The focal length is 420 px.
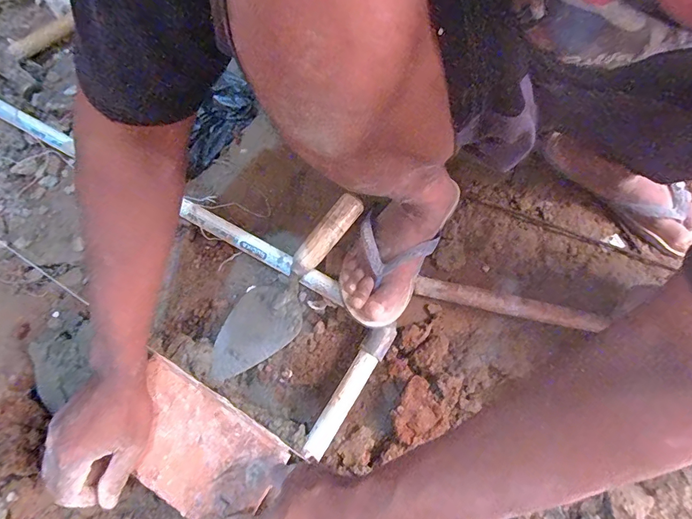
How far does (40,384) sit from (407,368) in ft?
1.50

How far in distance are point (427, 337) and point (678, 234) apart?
1.243 feet

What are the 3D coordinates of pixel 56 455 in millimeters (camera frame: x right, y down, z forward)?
(-256, 174, 369)

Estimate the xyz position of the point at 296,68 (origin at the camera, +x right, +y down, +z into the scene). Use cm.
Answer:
(-2.1, -8.0, 17.5)

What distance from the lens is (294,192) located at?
0.64 meters

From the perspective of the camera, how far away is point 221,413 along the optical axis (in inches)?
17.34

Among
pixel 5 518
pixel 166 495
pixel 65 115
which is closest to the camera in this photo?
pixel 166 495

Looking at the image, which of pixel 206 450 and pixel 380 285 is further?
pixel 380 285

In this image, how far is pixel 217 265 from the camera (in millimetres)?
600

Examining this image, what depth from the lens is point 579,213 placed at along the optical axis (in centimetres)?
60.6

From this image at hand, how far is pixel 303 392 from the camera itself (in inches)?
21.02

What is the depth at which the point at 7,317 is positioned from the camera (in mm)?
581

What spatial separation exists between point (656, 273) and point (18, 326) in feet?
2.90

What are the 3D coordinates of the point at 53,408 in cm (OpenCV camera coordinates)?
(-35.7, 18.2, 50.9)

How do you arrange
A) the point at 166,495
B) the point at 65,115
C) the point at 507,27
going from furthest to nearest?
1. the point at 65,115
2. the point at 166,495
3. the point at 507,27

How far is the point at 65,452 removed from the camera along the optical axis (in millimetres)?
369

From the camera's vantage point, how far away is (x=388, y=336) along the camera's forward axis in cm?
52.2

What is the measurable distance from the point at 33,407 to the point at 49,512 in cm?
12.3

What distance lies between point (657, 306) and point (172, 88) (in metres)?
0.33

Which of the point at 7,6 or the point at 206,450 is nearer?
the point at 206,450

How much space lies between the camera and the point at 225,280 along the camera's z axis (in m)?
0.59

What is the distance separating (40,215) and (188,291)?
28.5 centimetres

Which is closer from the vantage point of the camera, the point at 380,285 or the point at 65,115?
the point at 380,285
